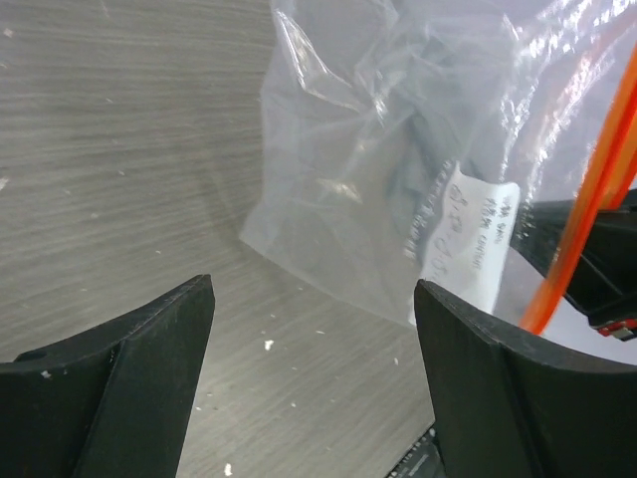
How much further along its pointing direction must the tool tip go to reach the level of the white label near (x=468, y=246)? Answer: 58 mm along the approach axis.
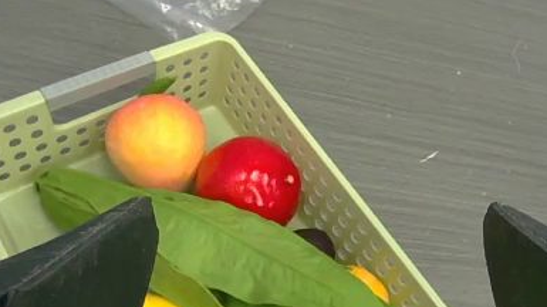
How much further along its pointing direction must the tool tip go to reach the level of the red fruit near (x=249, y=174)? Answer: 147 mm along the approach axis.
